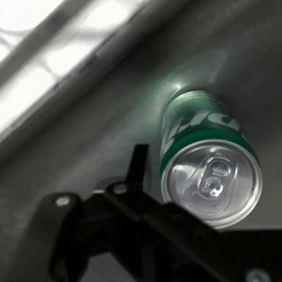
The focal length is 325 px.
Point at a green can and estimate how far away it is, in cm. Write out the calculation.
Position in the image: (201, 130)
Opposite edges: (160, 159), (258, 159)
Span in pixels = 258 - 160 = 98 px
Physical span ≈ 5.2 cm
Depth = focal length · physical span / span in pixels = 325 · 5.2 / 98 = 17.2 cm
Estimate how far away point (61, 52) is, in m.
0.132
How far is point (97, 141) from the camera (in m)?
0.272
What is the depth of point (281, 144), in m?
0.277
